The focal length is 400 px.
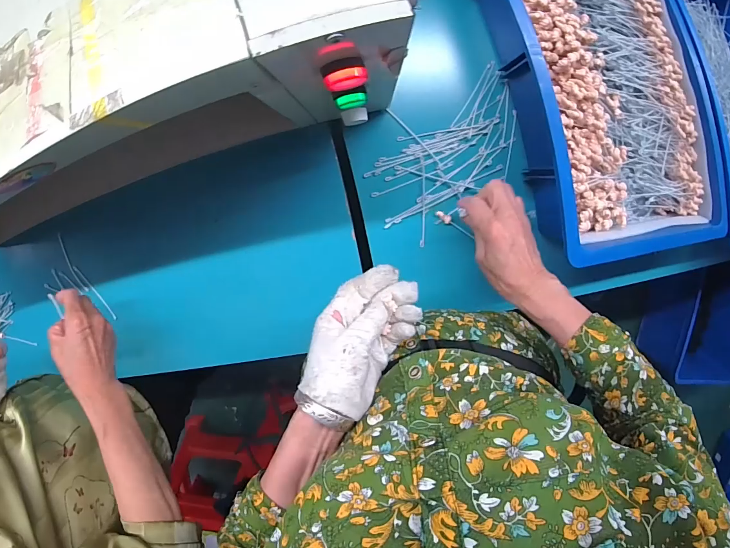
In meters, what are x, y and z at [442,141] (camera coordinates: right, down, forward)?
(0.097, -0.158, 0.454)

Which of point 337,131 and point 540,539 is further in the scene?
point 337,131

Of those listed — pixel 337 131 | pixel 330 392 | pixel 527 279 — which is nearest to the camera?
pixel 330 392

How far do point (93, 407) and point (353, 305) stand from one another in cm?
29.1

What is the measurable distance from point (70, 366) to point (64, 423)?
121 mm

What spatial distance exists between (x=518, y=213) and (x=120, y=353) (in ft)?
1.834

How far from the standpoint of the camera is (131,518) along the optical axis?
0.296 meters

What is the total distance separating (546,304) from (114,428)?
17.95 inches

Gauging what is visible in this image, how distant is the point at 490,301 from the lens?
0.493 meters

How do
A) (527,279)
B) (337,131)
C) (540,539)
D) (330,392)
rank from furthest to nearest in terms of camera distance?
1. (337,131)
2. (527,279)
3. (330,392)
4. (540,539)

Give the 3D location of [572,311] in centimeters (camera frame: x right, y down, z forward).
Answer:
(20.9, 3.1, 35.7)

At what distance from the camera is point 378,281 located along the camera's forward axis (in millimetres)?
348

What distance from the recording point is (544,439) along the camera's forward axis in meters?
0.214

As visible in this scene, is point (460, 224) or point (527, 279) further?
point (460, 224)

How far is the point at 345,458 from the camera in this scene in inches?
9.89

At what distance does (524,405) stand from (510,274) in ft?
0.512

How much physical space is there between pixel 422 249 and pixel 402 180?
0.284 feet

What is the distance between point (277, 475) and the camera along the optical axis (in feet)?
0.976

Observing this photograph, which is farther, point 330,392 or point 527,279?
point 527,279

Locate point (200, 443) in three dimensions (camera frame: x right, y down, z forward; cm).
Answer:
(-55.2, 58.1, 118.9)

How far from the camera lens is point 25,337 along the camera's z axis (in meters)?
0.499

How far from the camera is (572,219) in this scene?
37.1 cm

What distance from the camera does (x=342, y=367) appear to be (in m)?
0.301
